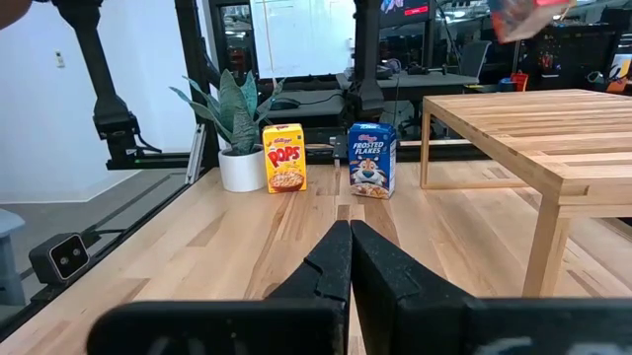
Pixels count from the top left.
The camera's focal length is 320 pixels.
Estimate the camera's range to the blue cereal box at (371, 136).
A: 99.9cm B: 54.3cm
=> B: 54.3cm
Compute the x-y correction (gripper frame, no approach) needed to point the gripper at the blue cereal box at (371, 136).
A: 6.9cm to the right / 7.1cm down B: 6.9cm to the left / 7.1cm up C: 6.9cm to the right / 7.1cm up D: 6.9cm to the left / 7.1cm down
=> A: 6.9cm to the right / 7.1cm down
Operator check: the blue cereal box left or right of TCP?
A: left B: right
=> B: right
